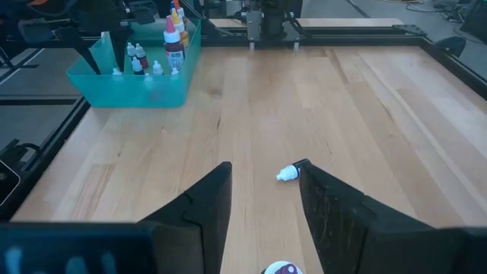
Query: Is the white cap @ (157, 67) closest to the left or right edge of the photo?
Result: Left.
Query: Which side of the image has the white cap @ (157, 67) in it, left or right?
Result: Left.
